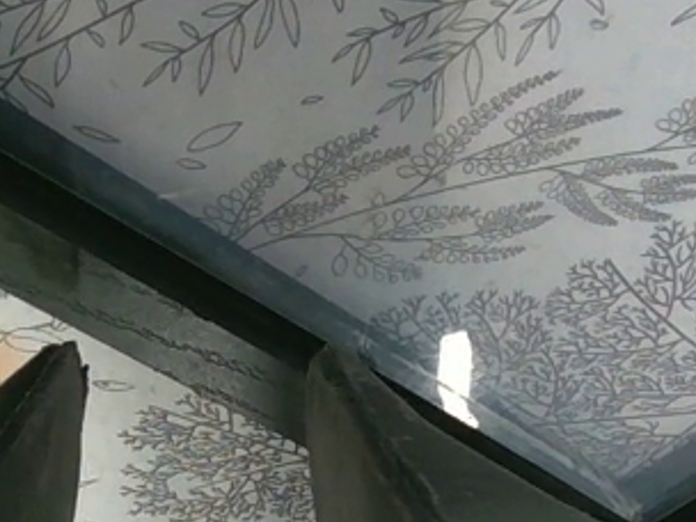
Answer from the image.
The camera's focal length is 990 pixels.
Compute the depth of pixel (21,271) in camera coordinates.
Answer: 14.7 cm
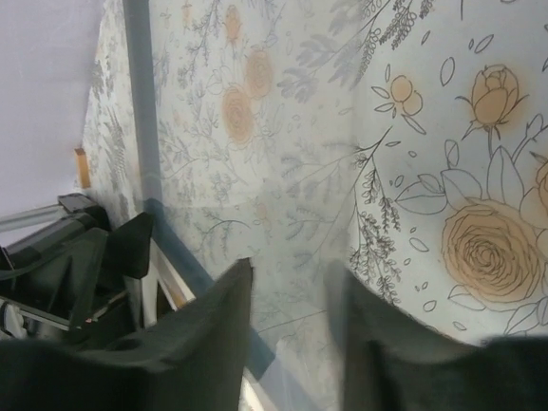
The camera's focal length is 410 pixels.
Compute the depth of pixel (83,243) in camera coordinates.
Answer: 35.3 cm
